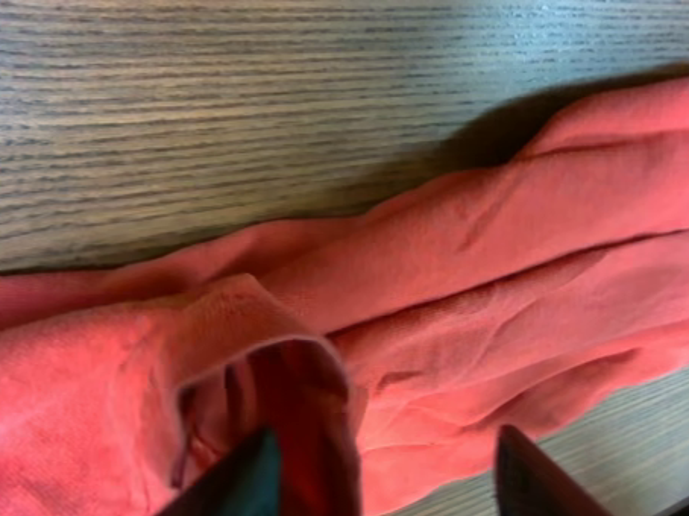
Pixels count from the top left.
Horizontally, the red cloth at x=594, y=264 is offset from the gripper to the right.
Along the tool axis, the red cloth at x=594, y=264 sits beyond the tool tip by 9 centimetres.
